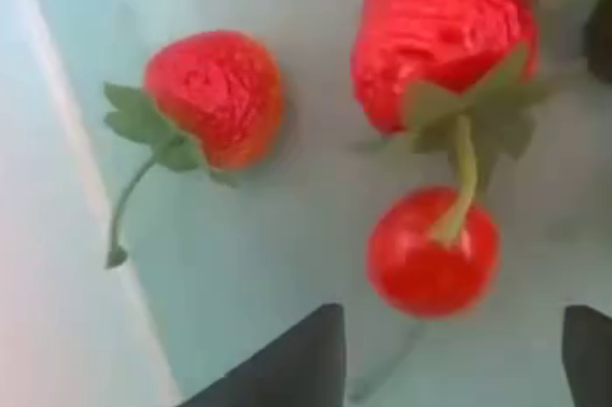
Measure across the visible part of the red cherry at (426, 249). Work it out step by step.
True size ≈ 2.4 cm
Opposite edges: (376, 224), (488, 280)
Size in pixels = √((488 - 376)² + (280 - 224)²) = 125 px
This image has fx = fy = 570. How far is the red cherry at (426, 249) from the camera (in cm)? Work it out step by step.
Distance = focal length · true size / size in pixels = 570 · 2.4 / 125 = 10.9 cm
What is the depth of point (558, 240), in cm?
12.6
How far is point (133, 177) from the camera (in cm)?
12.2
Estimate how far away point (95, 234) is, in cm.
12.7
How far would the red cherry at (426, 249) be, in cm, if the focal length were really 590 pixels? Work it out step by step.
Distance = focal length · true size / size in pixels = 590 · 2.4 / 125 = 11.3 cm
